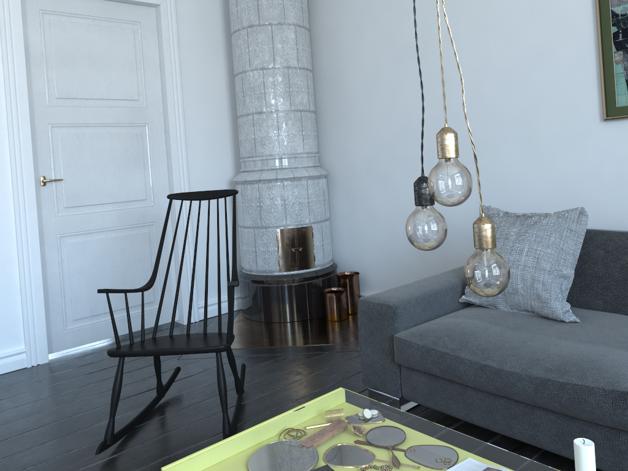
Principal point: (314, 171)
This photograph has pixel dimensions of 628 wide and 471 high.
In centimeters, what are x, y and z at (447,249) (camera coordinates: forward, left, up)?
(346, -86, -50)

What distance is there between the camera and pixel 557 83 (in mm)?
2868

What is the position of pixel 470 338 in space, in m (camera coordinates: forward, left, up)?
(2.12, -0.62, -0.66)

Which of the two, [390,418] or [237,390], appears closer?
[237,390]

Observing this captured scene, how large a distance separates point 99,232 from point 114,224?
0.11 m

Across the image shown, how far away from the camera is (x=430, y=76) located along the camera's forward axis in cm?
348

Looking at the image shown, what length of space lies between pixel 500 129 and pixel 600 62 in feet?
2.10

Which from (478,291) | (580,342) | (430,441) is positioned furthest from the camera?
(430,441)

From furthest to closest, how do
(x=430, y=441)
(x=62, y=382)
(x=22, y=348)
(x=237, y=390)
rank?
1. (x=430, y=441)
2. (x=22, y=348)
3. (x=62, y=382)
4. (x=237, y=390)

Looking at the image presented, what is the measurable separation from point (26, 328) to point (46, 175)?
948 millimetres

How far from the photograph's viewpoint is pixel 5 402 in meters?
2.78

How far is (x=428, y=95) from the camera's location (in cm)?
350

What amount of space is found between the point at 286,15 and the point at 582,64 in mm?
2037

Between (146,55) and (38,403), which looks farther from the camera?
(146,55)

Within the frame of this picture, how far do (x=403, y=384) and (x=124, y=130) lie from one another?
8.49 feet

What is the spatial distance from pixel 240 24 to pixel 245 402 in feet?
8.51

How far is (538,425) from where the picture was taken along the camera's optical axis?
6.02 feet

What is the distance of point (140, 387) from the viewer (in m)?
2.83

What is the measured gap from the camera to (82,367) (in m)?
3.21

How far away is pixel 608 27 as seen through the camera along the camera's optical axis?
2.65 meters

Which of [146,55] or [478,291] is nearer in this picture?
[478,291]

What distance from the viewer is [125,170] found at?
150 inches

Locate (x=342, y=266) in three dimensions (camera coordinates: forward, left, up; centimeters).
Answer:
(421, -22, -74)
